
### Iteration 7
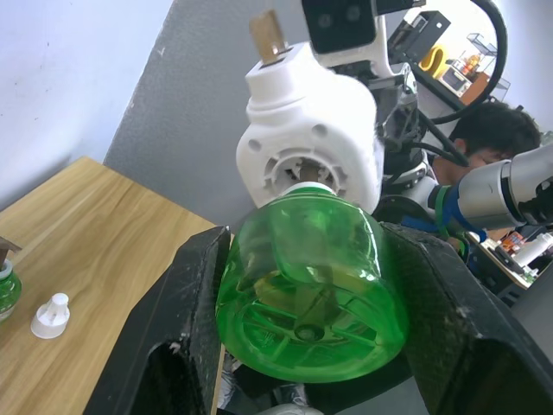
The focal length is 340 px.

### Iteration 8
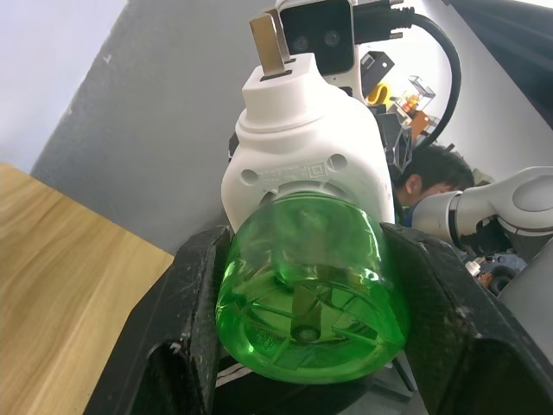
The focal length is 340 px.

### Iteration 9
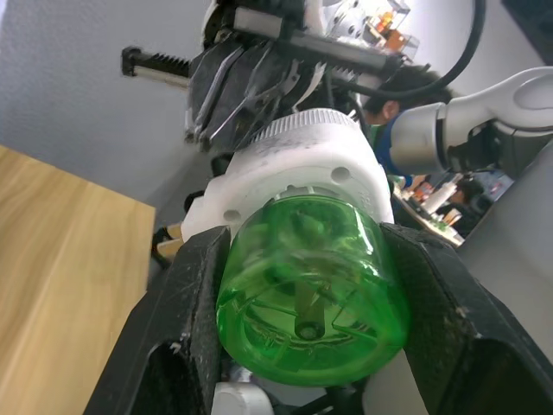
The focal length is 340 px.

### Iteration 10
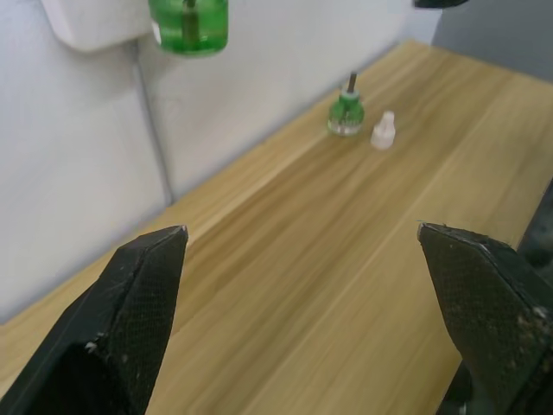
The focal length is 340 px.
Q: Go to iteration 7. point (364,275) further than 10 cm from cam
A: No.
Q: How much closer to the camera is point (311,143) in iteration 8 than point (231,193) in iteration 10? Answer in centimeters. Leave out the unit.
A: 27.7
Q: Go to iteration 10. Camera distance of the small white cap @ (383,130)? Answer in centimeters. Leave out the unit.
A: 40.6
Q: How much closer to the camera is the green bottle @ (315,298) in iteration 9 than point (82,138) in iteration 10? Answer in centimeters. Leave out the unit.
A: 17.4
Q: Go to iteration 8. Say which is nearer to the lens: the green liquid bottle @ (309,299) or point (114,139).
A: green liquid bottle @ (309,299)
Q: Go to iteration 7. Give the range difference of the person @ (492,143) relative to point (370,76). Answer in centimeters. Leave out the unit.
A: 62.9
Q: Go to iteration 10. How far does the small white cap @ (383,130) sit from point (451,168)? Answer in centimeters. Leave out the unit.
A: 9.2
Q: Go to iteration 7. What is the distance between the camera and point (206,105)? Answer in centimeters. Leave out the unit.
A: 70.7
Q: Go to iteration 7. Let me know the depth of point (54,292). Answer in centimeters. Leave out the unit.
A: 33.6
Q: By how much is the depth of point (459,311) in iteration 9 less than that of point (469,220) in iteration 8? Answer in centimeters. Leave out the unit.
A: 26.2
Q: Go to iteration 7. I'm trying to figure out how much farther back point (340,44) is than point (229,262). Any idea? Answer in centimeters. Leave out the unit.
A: 9.7
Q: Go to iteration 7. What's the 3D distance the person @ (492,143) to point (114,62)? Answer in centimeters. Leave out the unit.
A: 84.7
